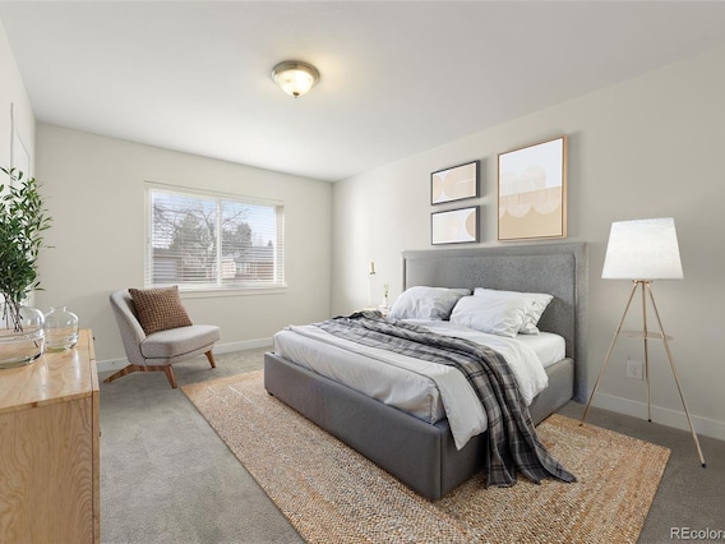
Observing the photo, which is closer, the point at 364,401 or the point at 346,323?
the point at 364,401

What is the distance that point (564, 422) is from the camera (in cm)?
257

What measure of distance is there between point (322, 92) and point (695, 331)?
10.5ft

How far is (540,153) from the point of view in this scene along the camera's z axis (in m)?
3.11

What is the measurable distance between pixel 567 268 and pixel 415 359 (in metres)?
1.74

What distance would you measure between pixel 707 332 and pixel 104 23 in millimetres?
4260

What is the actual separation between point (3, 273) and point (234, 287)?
132 inches

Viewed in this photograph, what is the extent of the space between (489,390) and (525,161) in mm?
2277

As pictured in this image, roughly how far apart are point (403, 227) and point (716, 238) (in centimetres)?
270

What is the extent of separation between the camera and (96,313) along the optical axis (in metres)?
3.43

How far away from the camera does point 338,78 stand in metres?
2.54

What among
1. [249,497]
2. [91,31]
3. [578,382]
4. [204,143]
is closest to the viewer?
[249,497]

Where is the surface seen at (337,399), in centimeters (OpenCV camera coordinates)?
(-16, 79, 212)

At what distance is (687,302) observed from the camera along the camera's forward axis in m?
2.48

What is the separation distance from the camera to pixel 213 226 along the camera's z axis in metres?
4.32

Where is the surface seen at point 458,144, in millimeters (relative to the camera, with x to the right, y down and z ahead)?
(1028, -1376, 3763)

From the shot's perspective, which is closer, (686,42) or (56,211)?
(686,42)

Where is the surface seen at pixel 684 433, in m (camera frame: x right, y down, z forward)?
(2.16, 1.09, 2.43)

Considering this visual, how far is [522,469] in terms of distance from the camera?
1.85 metres

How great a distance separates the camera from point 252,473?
183 cm

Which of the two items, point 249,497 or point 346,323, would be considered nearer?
point 249,497

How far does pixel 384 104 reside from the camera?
295 centimetres

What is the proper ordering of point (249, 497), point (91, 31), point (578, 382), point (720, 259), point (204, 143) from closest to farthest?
1. point (249, 497)
2. point (91, 31)
3. point (720, 259)
4. point (578, 382)
5. point (204, 143)
